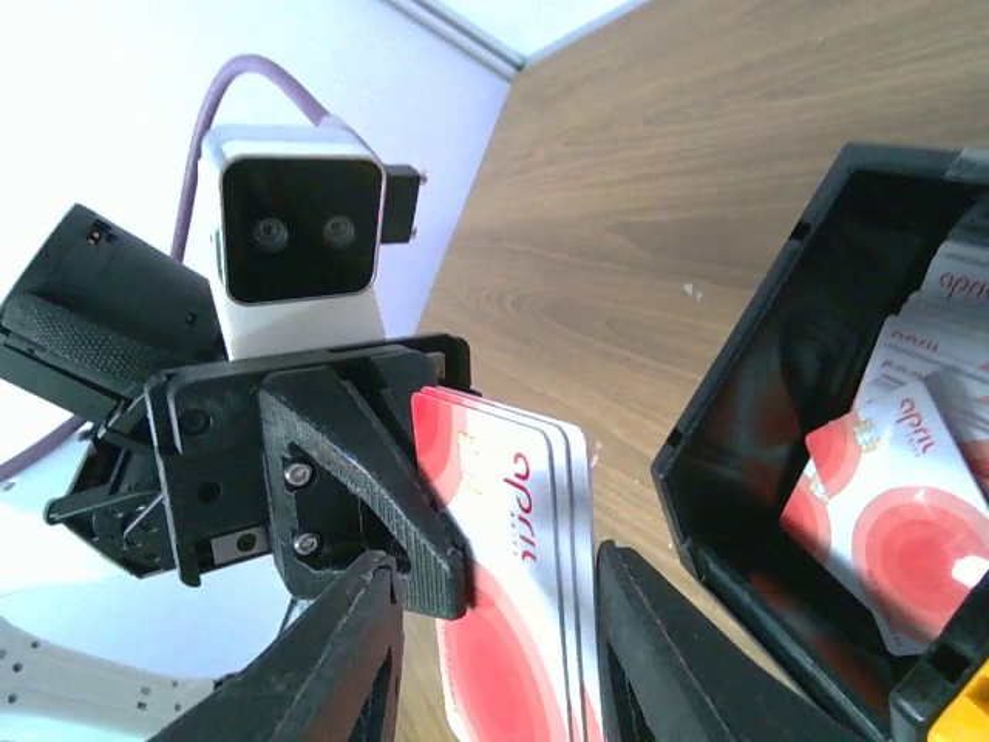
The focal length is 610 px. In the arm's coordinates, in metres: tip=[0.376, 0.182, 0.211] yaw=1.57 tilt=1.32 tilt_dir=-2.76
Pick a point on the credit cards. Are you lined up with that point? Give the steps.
Credit cards: at (518, 534)
Spot straight below the gripper: (562, 595)
Offset right in the image ≈ -0.006 m
Offset up in the image ≈ 0.012 m
Image right, in the arm's axes = (cos(yaw), sin(yaw)) = (cos(1.57), sin(1.57)) = (0.001, 1.000)
Image up, in the arm's axes = (-sin(yaw), cos(yaw)) = (-1.000, 0.001)
Move = offset right × image right + offset up × image up = -0.006 × (0.001, 1.000) + 0.012 × (-1.000, 0.001) = (-0.012, -0.006) m
Target = tip + move = (0.376, 0.182) + (-0.012, -0.006) = (0.364, 0.176) m
Length of the move = √((-0.012)² + (-0.006)²) = 0.013 m
Lined up (within 0.02 m)? 0.013 < 0.02, so yes
